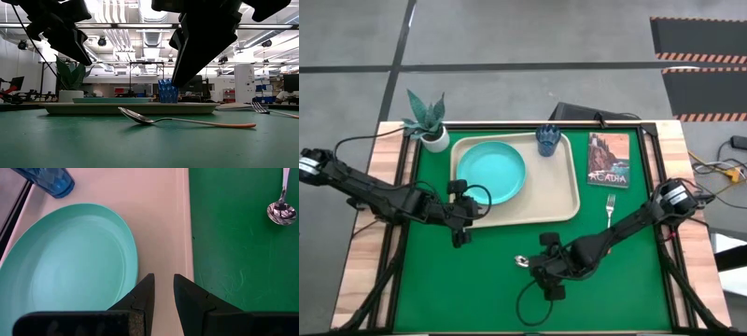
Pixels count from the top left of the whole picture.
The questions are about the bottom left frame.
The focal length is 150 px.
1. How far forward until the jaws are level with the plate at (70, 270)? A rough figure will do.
Around 16 cm
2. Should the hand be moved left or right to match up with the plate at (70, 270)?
Left
